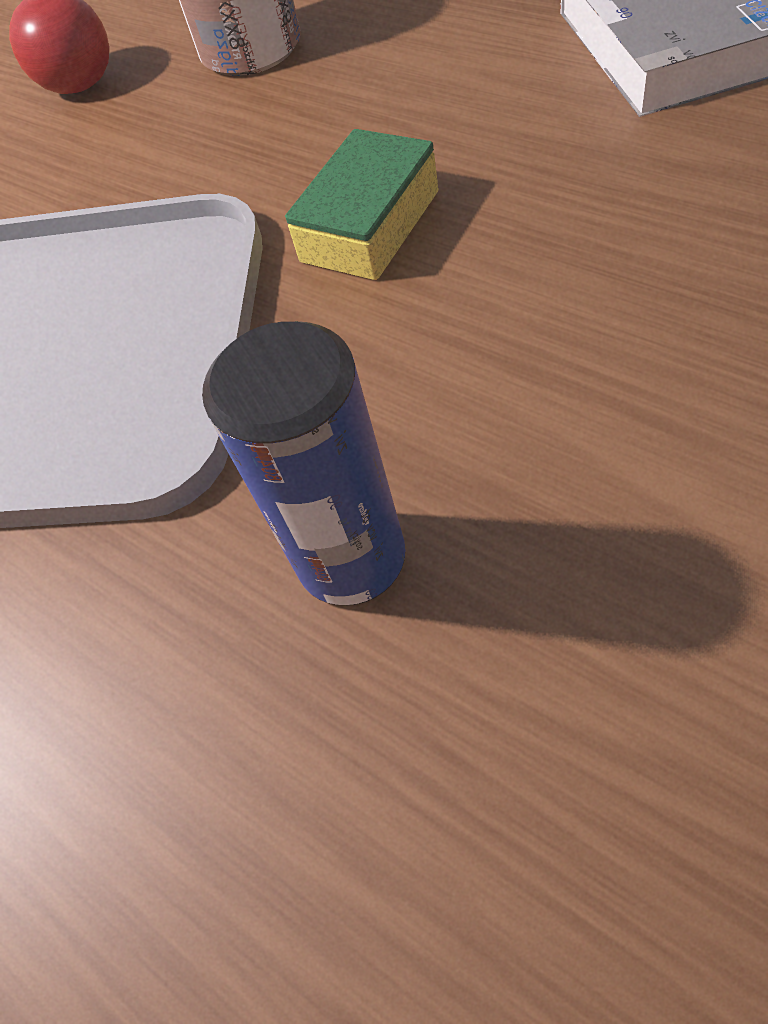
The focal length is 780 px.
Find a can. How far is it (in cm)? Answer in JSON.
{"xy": [309, 456], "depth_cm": 25.9}
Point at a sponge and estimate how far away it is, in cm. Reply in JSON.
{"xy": [364, 203], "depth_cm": 45.4}
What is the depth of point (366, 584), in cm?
34.2
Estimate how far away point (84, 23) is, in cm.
60.0
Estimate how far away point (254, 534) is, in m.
0.389
